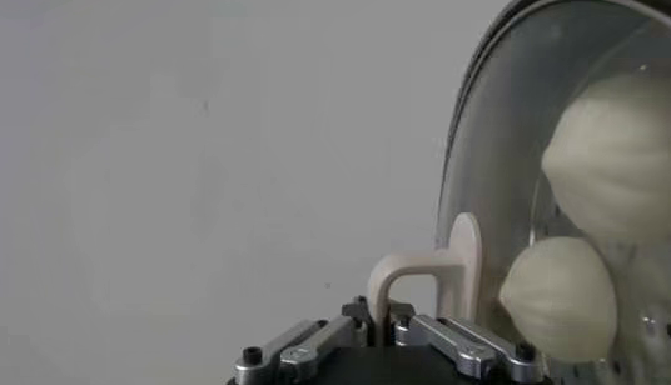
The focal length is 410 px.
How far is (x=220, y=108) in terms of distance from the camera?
499mm

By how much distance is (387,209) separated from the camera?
1.666 ft

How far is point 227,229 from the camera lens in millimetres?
510

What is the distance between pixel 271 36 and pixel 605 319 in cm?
43.7

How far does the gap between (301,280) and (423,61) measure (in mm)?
305

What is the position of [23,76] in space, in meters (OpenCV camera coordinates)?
(-0.361, -0.133, 0.495)

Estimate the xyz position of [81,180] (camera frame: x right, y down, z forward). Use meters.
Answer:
(-0.303, -0.014, 0.504)

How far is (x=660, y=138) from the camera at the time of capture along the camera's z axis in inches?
5.98

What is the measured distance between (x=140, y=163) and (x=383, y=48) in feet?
1.050

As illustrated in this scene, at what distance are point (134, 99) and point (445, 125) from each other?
36.9 centimetres

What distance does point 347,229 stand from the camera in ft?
1.674

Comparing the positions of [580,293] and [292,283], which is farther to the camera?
[292,283]

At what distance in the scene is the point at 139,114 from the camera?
499 mm

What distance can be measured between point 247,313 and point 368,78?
0.326 m

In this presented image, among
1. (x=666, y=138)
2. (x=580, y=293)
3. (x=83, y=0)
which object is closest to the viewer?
(x=666, y=138)

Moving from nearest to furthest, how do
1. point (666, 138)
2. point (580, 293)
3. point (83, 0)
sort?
point (666, 138), point (580, 293), point (83, 0)

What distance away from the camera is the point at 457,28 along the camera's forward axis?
1.623 ft

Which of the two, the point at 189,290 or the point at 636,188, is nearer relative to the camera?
the point at 636,188

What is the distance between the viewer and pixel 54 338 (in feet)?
1.698

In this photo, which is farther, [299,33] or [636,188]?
[299,33]

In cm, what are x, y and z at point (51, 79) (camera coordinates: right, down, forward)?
(-32.9, -13.1, 49.6)

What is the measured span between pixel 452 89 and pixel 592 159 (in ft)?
1.156

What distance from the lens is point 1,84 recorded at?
495mm
